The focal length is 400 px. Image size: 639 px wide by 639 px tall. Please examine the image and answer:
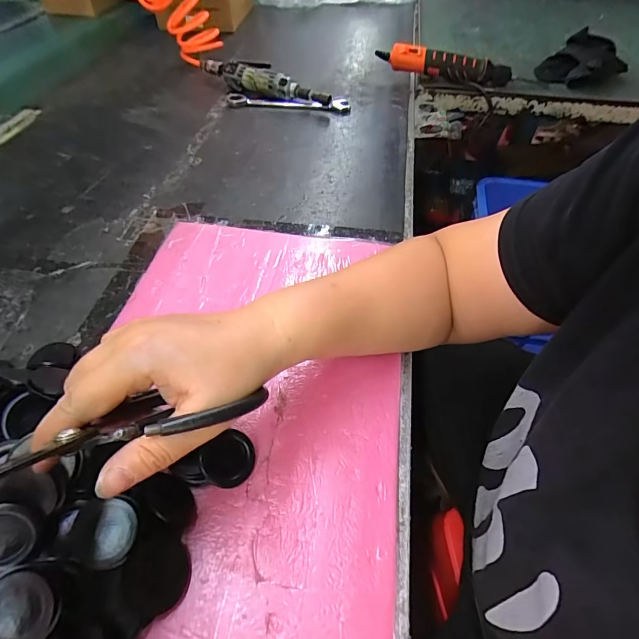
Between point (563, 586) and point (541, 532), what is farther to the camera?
point (541, 532)

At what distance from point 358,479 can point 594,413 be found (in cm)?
16.5

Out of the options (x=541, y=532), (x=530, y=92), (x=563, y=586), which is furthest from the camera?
(x=530, y=92)

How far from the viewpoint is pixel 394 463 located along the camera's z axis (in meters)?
0.313

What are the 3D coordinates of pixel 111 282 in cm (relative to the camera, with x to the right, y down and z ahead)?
(-22.7, -4.0, 43.2)

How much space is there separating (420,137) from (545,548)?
63.2 cm

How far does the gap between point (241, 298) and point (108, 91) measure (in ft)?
1.939

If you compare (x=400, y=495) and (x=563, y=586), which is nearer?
(x=563, y=586)

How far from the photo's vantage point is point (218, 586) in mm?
257

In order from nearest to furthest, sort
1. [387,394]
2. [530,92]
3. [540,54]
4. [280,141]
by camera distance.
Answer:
[387,394]
[280,141]
[530,92]
[540,54]

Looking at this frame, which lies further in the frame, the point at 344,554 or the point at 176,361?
the point at 344,554

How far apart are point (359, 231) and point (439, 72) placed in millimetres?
447

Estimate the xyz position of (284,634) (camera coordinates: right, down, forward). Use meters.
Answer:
(-0.021, 0.193, 0.242)

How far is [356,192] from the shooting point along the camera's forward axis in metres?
0.557

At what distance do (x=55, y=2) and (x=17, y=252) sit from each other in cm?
83.3

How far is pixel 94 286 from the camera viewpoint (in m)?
0.432

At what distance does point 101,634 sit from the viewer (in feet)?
0.751

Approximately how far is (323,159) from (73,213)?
35.1 cm

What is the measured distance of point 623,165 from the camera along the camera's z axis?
0.211 m

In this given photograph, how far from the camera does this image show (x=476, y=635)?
0.361m

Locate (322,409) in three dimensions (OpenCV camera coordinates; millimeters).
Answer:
(3, 76, 337)

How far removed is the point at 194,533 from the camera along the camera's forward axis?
0.276m

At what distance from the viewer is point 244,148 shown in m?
0.624
